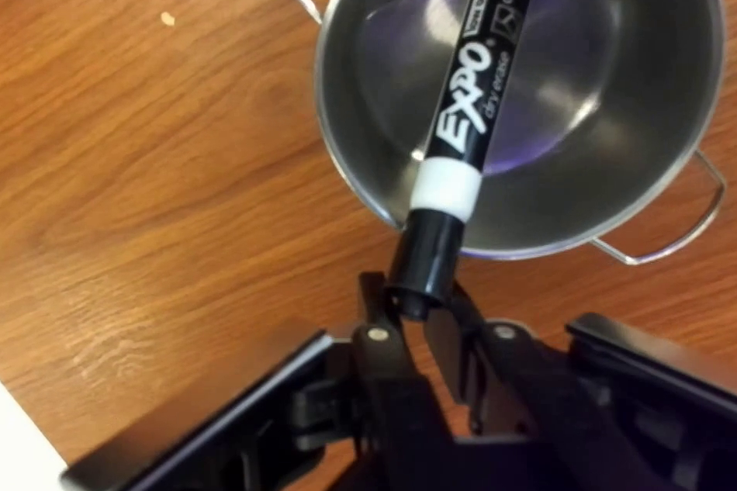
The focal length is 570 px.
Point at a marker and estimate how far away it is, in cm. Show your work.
Pixel: (448, 179)
Edges: (431, 130), (489, 145)
Apparent size = sqrt((489 - 431)**2 + (145 - 130)**2) = 60 px
Physical size ~ 1.6 cm
Depth = focal length * physical size / apparent size = 570 * 1.6 / 60 = 15.2 cm
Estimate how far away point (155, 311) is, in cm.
27.5
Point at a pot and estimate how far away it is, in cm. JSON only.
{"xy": [617, 70], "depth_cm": 19.0}
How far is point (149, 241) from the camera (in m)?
0.26
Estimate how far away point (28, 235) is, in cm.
27.4
